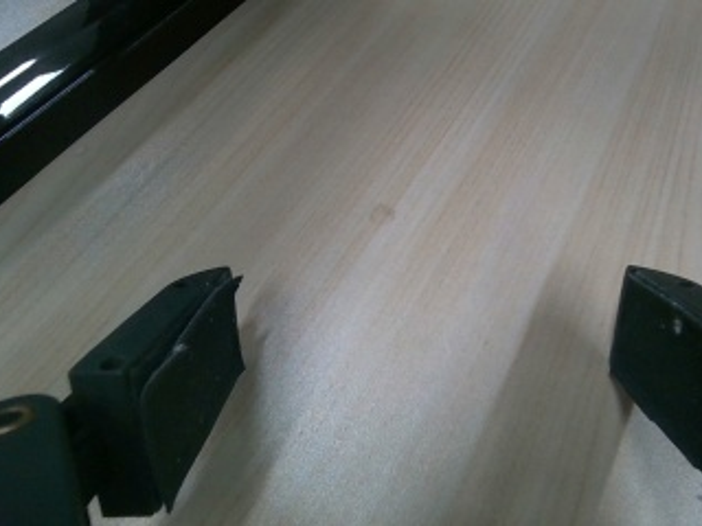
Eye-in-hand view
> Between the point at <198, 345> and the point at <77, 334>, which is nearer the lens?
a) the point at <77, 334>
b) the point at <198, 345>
b) the point at <198, 345>
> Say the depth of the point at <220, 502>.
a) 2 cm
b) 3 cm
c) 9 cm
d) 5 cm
c) 9 cm
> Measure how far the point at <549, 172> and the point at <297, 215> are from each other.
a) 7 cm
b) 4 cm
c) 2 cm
a) 7 cm
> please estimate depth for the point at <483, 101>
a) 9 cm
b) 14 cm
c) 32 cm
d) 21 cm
b) 14 cm
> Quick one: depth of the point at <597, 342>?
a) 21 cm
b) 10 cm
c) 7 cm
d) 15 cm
b) 10 cm
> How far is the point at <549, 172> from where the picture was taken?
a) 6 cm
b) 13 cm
b) 13 cm
